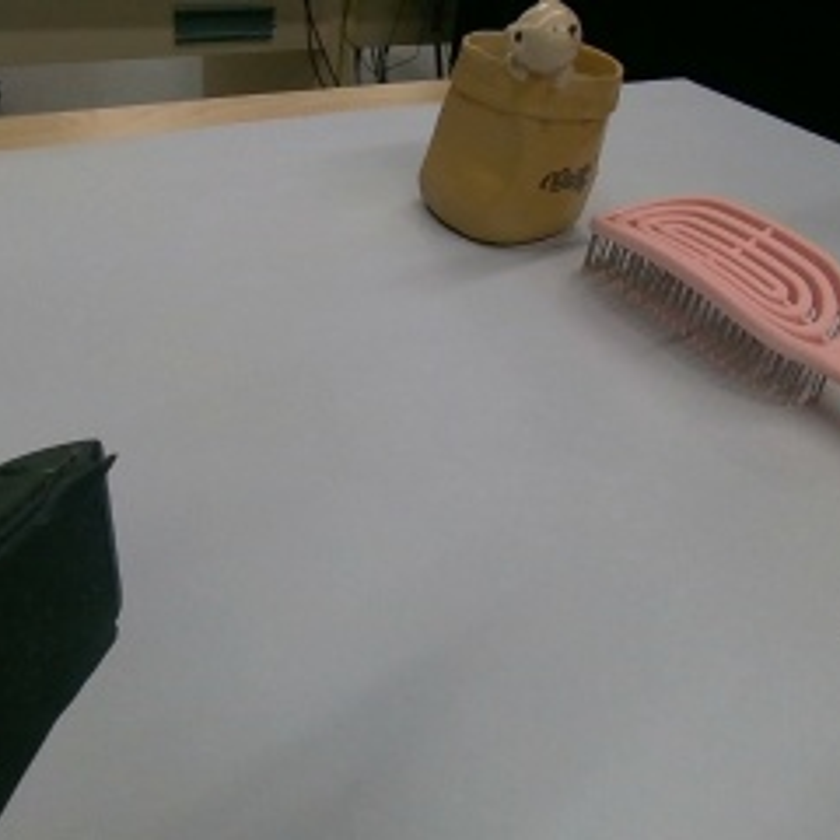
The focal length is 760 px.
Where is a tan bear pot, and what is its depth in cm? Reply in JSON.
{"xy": [509, 173], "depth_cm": 33.2}
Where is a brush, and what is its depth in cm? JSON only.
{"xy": [740, 285], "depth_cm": 29.1}
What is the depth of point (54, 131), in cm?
38.7
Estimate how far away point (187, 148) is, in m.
0.39
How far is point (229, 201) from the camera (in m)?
0.35
